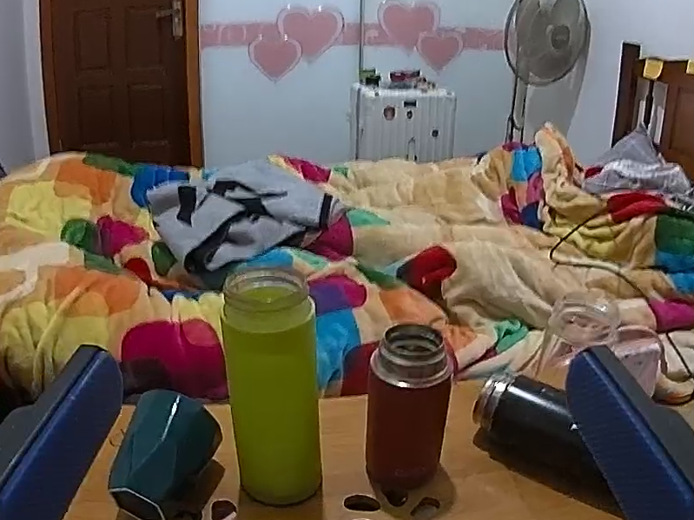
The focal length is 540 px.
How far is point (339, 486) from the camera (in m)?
0.380
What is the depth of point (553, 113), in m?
2.265
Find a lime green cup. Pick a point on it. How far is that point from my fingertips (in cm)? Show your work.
Where the fingertips would meet: pixel (344, 337), depth: about 13.1 cm
Lime green cup: pixel (268, 312), depth: about 31.9 cm
Forward = object depth - fingertip depth = 31.9 - 13.1 = 18.8 cm
Right of the fingertips: about -4.7 cm
Down from the fingertips: about 3.5 cm
Straight-line distance = sqrt(forward^2 + right^2 + down^2) = sqrt(18.8^2 + (-4.7)^2 + 3.5^2) = 19.7 cm
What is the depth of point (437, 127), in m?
1.987
